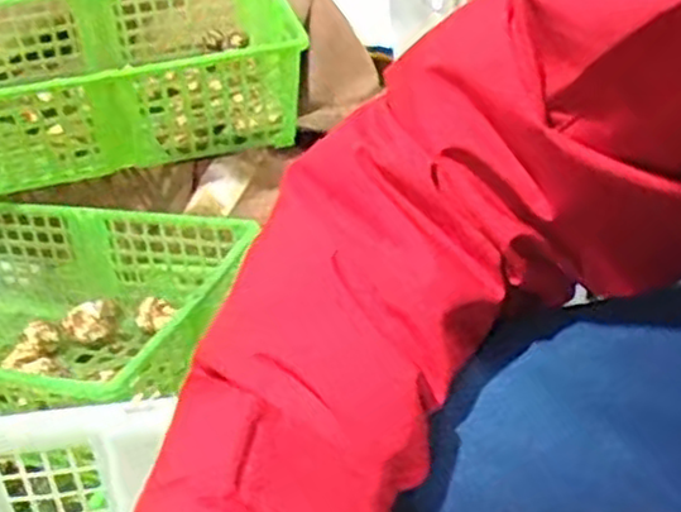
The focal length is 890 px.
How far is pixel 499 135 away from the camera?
31.5 cm

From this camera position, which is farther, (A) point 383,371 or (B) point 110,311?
(B) point 110,311

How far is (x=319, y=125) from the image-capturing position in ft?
3.178

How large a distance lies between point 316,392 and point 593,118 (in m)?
0.129

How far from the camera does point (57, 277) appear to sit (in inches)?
30.67

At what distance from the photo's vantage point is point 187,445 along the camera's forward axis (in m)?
0.303

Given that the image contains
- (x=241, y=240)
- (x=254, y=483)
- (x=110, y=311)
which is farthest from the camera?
(x=110, y=311)

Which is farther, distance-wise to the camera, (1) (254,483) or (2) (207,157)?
(2) (207,157)

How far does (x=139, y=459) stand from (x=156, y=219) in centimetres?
25.4

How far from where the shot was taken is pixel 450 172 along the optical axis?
320mm

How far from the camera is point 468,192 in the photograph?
1.050 ft

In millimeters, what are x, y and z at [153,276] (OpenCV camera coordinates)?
(-155, 17, 733)

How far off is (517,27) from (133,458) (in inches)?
13.40

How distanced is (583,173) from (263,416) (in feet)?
0.449

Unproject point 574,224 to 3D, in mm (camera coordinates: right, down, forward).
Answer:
(85, -11, 324)

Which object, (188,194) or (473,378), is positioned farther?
(188,194)

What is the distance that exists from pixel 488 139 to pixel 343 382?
10.0 cm

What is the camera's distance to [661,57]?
0.263 m

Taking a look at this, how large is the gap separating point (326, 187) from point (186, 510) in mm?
130

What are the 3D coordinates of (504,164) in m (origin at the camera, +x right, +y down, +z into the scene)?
(0.058, -0.032, 0.317)

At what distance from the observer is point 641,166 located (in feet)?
0.983

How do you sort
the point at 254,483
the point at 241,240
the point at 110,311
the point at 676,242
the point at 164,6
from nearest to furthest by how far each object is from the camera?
the point at 254,483, the point at 676,242, the point at 241,240, the point at 110,311, the point at 164,6

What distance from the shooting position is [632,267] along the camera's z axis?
0.346m
